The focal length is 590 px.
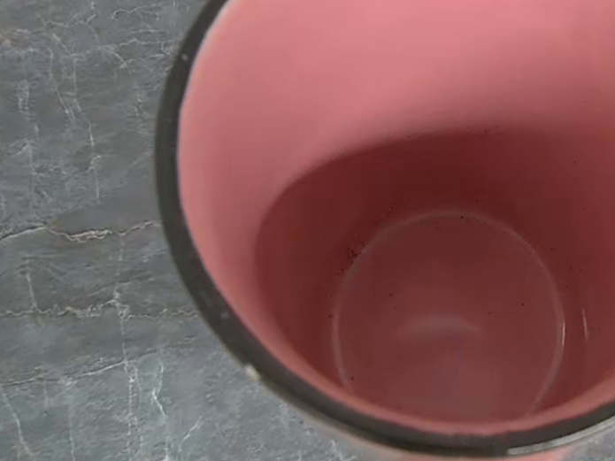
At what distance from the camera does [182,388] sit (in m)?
0.23

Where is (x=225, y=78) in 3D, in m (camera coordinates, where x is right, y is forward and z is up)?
(-0.011, 0.096, 0.021)

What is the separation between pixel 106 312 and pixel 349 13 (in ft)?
0.57

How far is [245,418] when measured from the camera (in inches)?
8.99

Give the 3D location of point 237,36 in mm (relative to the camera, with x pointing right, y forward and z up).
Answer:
(-9, 97, 27)

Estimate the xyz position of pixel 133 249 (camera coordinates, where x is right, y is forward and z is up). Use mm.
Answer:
(-61, 256, -7)

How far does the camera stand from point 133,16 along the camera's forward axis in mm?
292

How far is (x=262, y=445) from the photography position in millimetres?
224

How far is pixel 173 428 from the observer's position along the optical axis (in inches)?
9.11

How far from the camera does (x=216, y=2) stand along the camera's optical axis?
9.4cm

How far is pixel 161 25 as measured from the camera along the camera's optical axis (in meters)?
0.29

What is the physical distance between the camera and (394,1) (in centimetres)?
10.8

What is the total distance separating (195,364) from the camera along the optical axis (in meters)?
0.24
